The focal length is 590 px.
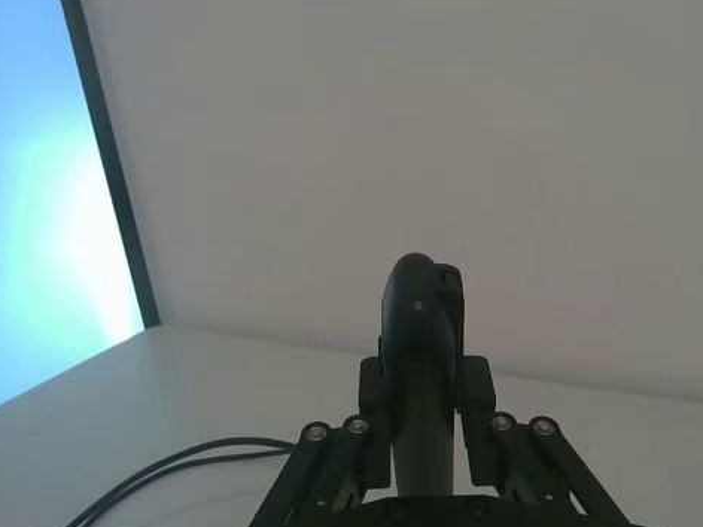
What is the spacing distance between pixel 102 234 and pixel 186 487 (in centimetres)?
55.2

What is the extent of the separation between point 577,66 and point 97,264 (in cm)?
79.6

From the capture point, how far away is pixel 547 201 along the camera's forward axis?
557 millimetres

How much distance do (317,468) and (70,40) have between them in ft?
2.648

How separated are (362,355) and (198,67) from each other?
0.403m

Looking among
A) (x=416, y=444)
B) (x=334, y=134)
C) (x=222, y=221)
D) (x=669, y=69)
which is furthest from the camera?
(x=222, y=221)

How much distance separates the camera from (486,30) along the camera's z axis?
0.530 meters

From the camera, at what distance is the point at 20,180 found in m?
1.021

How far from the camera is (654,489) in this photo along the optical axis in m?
0.427

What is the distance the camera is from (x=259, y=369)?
2.278ft

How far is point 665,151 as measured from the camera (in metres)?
0.488

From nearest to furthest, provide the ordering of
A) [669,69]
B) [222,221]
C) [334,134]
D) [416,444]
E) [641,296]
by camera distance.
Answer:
[416,444]
[669,69]
[641,296]
[334,134]
[222,221]

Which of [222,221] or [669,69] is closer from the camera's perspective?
[669,69]

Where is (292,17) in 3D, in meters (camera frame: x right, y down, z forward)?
(-0.062, -0.264, 0.627)

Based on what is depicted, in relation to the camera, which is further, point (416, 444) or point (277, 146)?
point (277, 146)

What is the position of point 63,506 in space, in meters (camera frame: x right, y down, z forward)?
(-0.241, 0.205, 0.514)

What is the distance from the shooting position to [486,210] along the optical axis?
1.942ft

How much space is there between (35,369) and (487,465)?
49.94 inches

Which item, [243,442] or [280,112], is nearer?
[243,442]

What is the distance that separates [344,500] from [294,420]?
462mm

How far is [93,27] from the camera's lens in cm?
78.1

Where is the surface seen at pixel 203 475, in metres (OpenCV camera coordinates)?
(-0.128, 0.186, 0.526)

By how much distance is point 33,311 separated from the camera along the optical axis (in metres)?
1.145
